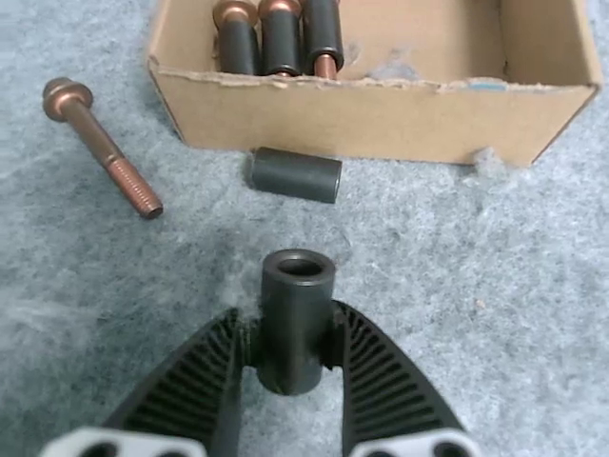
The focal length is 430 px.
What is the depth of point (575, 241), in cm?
17.1
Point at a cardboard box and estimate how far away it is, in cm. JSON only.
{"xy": [381, 119], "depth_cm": 15.8}
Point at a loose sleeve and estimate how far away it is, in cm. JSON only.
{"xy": [296, 175], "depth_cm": 16.6}
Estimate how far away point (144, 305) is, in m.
0.16
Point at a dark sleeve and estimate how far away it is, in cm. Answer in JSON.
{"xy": [297, 295], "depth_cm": 10.2}
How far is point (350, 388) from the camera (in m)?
0.09
